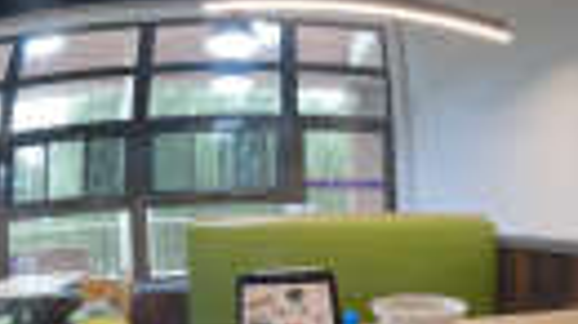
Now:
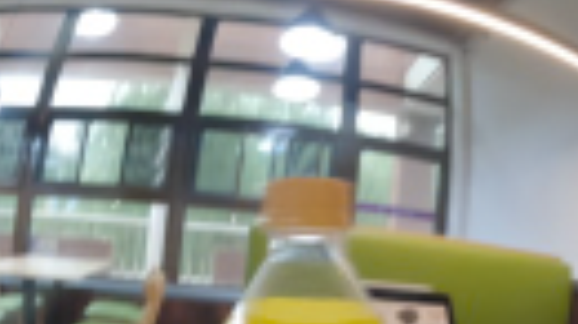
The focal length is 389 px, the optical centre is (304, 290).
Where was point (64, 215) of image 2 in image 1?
[39, 229]
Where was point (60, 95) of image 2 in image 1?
[18, 120]
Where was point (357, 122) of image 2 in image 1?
[299, 104]
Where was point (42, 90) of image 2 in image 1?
[1, 119]
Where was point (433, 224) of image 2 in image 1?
[383, 192]
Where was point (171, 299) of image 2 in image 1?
[142, 296]
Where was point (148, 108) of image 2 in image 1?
[102, 120]
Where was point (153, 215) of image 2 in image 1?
[121, 218]
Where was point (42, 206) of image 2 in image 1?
[17, 227]
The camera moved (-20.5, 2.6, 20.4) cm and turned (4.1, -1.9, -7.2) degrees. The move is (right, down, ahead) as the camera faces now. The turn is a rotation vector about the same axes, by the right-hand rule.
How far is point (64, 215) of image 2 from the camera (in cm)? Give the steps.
Same point in image 1: (39, 229)
Lens distortion: too large to triangulate
Depth: about 266.8 cm
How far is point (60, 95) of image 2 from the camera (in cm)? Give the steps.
Same point in image 1: (18, 120)
Lens distortion: too large to triangulate
Depth: about 249.8 cm
